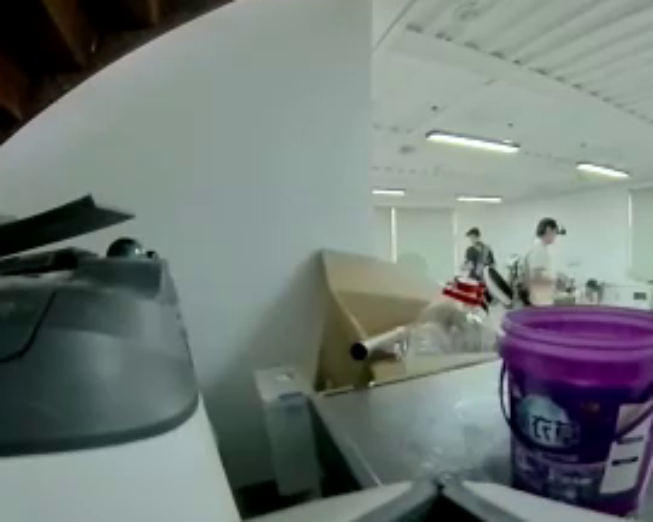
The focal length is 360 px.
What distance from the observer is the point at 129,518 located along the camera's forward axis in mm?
188

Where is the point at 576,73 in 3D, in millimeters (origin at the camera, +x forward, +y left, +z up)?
(2369, -1919, 1626)

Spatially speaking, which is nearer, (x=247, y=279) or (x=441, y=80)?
(x=247, y=279)

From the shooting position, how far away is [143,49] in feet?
4.169

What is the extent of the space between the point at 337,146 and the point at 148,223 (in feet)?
2.599

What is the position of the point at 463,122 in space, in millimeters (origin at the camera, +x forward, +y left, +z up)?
(3657, -1397, 1546)

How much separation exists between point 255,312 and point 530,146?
164.22 inches

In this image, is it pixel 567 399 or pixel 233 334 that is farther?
pixel 233 334

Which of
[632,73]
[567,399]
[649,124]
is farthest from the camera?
[649,124]

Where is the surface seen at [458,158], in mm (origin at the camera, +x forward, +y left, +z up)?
(4480, -1649, 1382)

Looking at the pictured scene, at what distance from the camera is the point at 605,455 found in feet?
0.627

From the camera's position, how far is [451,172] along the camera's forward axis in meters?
4.864

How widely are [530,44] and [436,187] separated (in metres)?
2.950

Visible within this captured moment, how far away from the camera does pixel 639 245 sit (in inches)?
165.02

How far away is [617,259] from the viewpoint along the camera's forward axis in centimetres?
431.0

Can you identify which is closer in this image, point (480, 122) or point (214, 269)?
point (214, 269)

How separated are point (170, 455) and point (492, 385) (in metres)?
0.482

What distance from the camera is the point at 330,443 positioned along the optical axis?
0.429 metres

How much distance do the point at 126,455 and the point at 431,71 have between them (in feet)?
10.135

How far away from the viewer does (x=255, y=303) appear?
146.5 centimetres

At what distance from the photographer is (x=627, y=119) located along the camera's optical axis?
9.246 feet

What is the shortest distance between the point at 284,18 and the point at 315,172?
0.665 meters

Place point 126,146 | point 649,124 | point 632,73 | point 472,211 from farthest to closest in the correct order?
point 472,211, point 649,124, point 632,73, point 126,146
